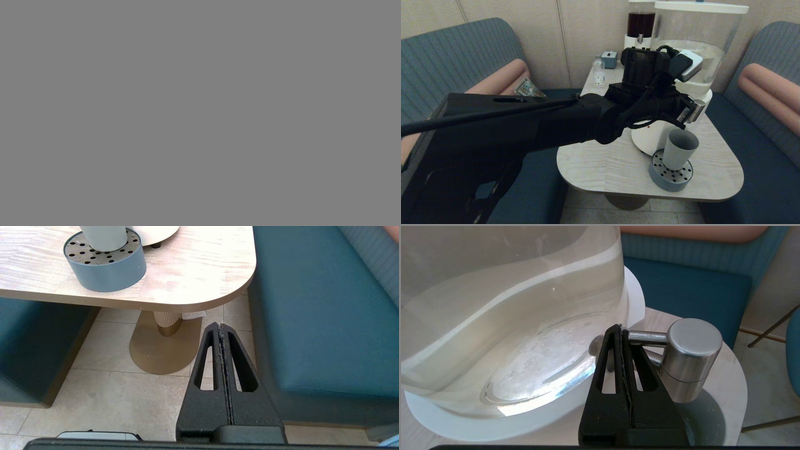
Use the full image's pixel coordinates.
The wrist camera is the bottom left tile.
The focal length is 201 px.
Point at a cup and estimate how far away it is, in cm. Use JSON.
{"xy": [104, 236], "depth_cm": 29.4}
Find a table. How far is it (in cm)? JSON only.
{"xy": [193, 266], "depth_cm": 37.1}
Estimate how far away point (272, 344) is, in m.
0.672
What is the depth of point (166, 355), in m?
1.077
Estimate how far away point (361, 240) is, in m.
0.953
